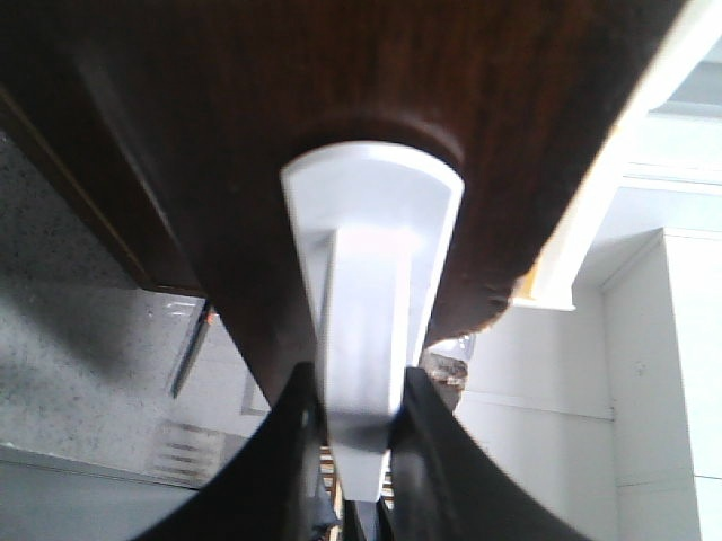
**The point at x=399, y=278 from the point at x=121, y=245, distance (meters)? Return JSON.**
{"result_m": 0.249}

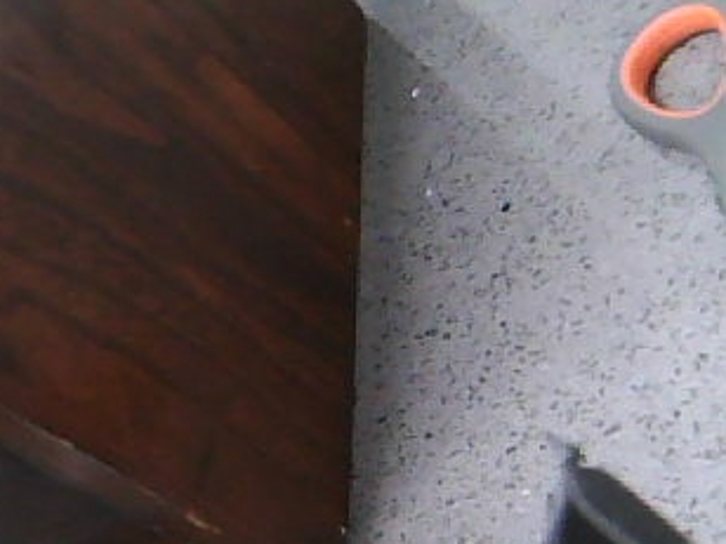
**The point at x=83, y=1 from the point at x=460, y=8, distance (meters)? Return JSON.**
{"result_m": 0.155}

